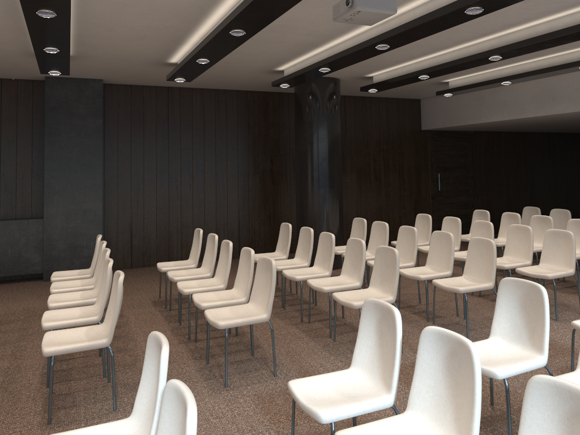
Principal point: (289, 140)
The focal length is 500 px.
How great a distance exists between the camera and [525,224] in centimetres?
893

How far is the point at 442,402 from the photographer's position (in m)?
2.29

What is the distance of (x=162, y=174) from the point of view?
8745 millimetres

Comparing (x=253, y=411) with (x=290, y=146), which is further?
(x=290, y=146)

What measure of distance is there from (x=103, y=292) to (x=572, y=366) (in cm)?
387

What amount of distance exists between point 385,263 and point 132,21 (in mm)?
3446

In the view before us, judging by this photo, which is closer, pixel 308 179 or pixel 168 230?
pixel 308 179

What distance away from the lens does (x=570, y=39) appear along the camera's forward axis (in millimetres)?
5076

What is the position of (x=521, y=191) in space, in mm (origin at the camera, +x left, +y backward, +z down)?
(-5712, -12254, 1256)

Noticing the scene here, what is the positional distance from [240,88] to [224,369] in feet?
19.1

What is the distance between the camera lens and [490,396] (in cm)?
344

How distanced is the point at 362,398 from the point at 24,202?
6.99 metres

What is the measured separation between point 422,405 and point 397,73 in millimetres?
5791

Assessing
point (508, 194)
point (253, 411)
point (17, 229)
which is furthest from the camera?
point (508, 194)

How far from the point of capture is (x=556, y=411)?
1771mm

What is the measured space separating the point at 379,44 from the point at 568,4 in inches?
69.8

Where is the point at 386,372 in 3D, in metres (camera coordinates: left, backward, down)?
(-0.52, -2.69, 1.26)

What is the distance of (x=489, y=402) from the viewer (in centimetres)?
347

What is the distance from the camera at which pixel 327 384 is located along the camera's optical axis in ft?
9.04

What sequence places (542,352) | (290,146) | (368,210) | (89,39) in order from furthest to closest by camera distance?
(368,210) > (290,146) > (89,39) > (542,352)

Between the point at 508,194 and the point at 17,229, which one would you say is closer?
the point at 17,229

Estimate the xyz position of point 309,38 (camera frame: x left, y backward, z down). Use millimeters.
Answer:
(-225, -5723, -1183)

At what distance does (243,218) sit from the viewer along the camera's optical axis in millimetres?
9300
